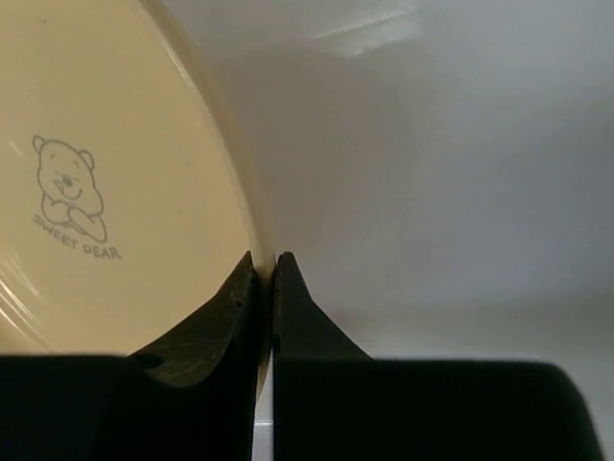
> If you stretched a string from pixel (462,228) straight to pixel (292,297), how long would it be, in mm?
126 mm.
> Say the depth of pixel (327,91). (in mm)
225 mm.
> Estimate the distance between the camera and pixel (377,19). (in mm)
213 mm.
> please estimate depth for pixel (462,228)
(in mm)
215 mm.
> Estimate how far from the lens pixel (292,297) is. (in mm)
107 mm.
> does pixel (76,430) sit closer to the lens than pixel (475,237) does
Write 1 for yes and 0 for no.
1
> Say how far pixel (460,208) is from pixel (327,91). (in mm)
74 mm.
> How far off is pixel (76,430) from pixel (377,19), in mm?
211 mm.
